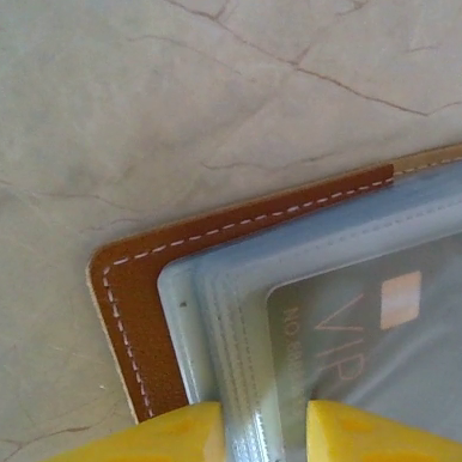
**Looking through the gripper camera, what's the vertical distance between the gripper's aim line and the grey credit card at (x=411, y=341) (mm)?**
15 mm up in the wrist view.

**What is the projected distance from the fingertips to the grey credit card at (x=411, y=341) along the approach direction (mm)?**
The grey credit card at (x=411, y=341): 7 mm.

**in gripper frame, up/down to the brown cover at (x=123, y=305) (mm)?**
30 mm up.

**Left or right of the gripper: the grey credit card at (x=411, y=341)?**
Going by the photo, right.

